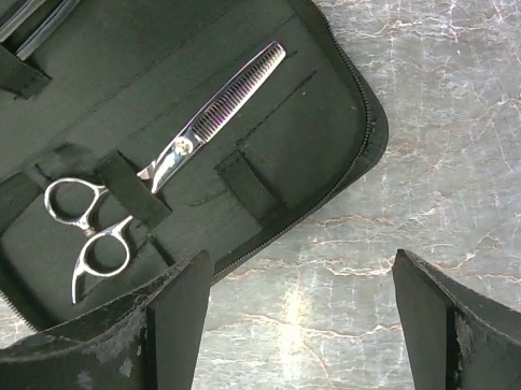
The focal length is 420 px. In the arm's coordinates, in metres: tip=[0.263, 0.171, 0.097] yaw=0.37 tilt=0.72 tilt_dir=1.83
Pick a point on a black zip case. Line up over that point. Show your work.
Black zip case: at (136, 38)
Spot straight below the gripper: (290, 219)
Offset right in the image ≈ -0.076 m
Offset up in the image ≈ 0.094 m
Image right, in the arm's axes = (cos(yaw), sin(yaw)) = (cos(0.37), sin(0.37)) = (0.932, 0.362)
Image up, in the arm's axes = (-sin(yaw), cos(yaw)) = (-0.362, 0.932)
Move = offset right · image right + offset up · image up = -0.076 · (0.932, 0.362) + 0.094 · (-0.362, 0.932) = (-0.105, 0.060) m
Target = tip + move = (0.263, 0.171) + (-0.105, 0.060) = (0.158, 0.231) m
Length of the move = √((-0.105)² + 0.060²) = 0.121 m
Already lined up (within 0.02 m)? 0.121 ≥ 0.02, so no
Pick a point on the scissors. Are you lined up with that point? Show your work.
Scissors: at (237, 91)
Spot straight below the gripper: (290, 219)
Offset right in the image ≈ -0.026 m
Offset up in the image ≈ 0.068 m
Image right, in the arm's axes = (cos(yaw), sin(yaw)) = (cos(0.37), sin(0.37)) = (0.932, 0.362)
Image up, in the arm's axes = (-sin(yaw), cos(yaw)) = (-0.362, 0.932)
Move = offset right · image right + offset up · image up = -0.026 · (0.932, 0.362) + 0.068 · (-0.362, 0.932) = (-0.049, 0.054) m
Target = tip + move = (0.263, 0.171) + (-0.049, 0.054) = (0.214, 0.225) m
Length of the move = √((-0.049)² + 0.054²) = 0.073 m
Lined up (within 0.02 m)? 0.073 ≥ 0.02, so no
